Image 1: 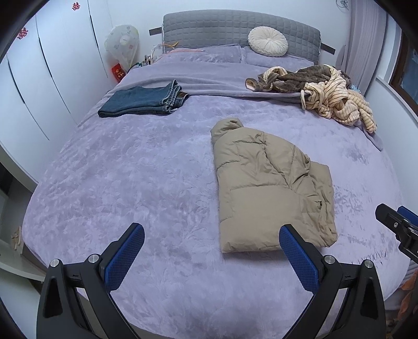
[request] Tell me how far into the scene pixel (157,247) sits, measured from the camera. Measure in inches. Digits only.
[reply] 13.2
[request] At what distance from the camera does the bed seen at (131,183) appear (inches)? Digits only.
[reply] 17.4
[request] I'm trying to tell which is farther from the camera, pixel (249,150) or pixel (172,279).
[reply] pixel (249,150)
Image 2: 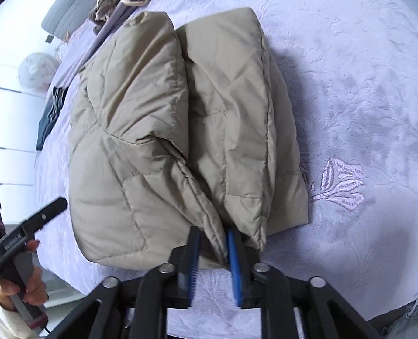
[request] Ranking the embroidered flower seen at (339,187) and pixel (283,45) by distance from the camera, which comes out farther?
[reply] pixel (283,45)
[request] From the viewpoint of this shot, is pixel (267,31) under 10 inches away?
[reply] yes
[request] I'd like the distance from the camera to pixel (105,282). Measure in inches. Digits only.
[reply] 2.4
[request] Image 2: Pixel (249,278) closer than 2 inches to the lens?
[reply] no
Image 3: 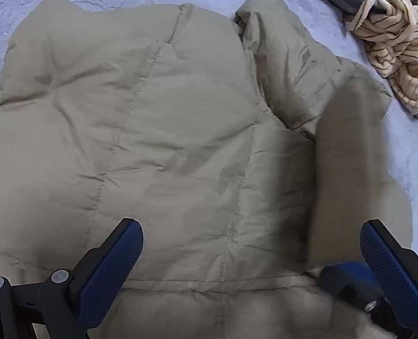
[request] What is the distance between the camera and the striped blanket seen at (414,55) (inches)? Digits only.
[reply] 15.7
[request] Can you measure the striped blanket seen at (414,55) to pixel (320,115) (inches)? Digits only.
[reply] 15.9
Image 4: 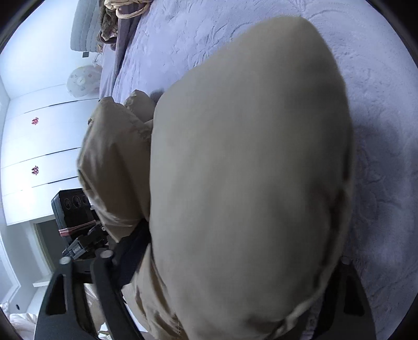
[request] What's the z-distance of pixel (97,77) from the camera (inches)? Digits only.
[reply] 58.6
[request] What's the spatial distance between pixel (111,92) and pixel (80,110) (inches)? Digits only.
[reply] 67.3
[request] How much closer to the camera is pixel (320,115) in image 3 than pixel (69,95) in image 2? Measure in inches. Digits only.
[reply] 13.9
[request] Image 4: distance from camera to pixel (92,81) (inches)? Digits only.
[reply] 57.6
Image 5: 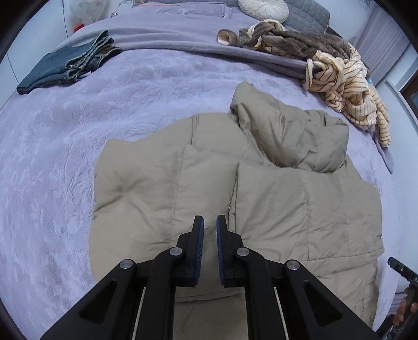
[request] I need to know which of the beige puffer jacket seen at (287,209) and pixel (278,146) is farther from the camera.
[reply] pixel (278,146)
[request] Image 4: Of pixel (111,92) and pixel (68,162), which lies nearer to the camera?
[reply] pixel (111,92)
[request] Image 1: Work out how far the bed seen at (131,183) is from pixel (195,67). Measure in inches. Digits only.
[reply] 35.1
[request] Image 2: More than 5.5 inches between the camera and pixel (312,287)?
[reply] no
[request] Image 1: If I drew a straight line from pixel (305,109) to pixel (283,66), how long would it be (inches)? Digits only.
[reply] 27.4
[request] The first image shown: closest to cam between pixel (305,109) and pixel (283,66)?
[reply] pixel (305,109)
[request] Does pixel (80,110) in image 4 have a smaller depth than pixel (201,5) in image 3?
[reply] no
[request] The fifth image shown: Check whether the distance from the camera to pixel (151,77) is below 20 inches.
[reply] yes
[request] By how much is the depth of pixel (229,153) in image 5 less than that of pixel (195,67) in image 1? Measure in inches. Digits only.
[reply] 27.5
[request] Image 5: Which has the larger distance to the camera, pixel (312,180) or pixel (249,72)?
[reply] pixel (249,72)
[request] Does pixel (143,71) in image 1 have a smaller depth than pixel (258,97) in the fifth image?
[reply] no
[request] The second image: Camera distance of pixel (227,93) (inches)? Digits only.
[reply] 4.4
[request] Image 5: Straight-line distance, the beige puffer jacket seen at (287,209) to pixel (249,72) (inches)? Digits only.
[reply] 14.3
